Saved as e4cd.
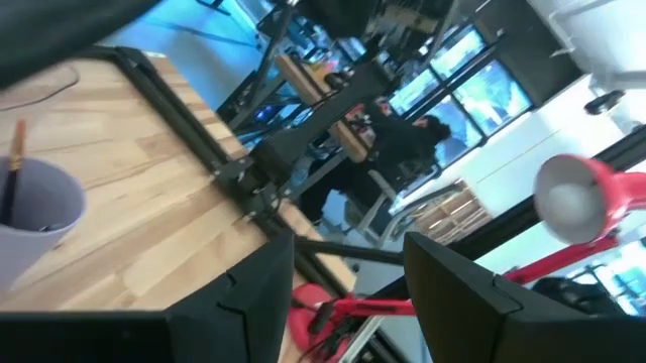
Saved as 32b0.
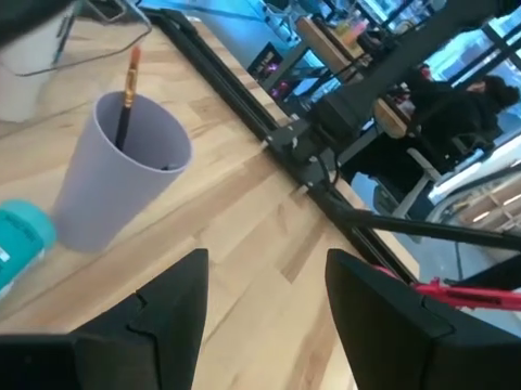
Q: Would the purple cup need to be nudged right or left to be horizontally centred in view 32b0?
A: right
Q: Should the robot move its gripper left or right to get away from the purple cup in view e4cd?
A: right
